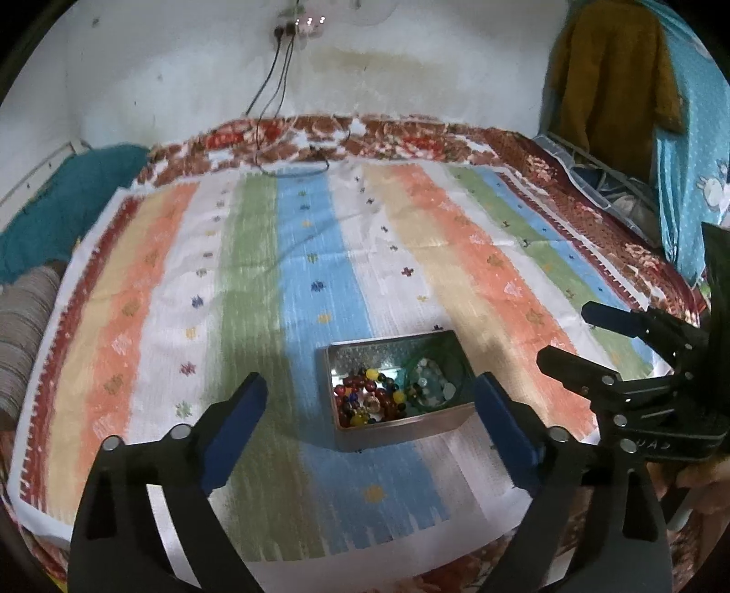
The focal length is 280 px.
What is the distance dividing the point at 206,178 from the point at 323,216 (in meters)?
0.401

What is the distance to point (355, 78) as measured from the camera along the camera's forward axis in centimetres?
77.5

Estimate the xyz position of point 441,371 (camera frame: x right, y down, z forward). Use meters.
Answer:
(0.083, 0.082, 0.312)

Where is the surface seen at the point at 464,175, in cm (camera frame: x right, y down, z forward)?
(29.0, -38.5, 77.0)

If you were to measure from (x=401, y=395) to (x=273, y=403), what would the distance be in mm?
139

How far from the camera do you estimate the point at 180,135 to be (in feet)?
2.369

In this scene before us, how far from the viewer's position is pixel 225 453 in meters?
0.073

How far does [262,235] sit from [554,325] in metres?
0.538

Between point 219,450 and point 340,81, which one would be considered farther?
point 340,81

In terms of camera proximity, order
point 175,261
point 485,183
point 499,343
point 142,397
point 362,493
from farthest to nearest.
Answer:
point 485,183
point 175,261
point 499,343
point 142,397
point 362,493

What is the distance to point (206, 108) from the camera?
0.694 meters

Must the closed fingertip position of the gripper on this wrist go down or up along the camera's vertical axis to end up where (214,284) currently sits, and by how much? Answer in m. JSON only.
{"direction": "up", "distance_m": 0.060}

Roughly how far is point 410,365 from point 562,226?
2.297 feet

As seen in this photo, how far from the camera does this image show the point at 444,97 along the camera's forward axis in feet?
2.919

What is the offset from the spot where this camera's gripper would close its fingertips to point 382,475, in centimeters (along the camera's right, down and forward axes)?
(1.2, 13.6, 10.6)

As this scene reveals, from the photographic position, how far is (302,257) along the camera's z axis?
1.458 feet

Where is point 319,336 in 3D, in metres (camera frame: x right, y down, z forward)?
(-0.064, 0.045, 0.349)

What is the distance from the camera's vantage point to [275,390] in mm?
288

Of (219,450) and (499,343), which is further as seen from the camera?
(499,343)

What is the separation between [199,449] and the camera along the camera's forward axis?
0.064 metres

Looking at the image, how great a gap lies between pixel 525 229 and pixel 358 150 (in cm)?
54.0

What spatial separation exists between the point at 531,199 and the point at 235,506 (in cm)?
103.7

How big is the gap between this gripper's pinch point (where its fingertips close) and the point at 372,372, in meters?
0.185

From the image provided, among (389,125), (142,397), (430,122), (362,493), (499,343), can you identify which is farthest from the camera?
(430,122)

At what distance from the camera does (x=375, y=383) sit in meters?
0.303

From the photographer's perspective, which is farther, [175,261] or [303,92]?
[303,92]

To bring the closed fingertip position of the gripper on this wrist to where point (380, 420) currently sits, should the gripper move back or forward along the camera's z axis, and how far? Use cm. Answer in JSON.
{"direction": "forward", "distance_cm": 15.1}
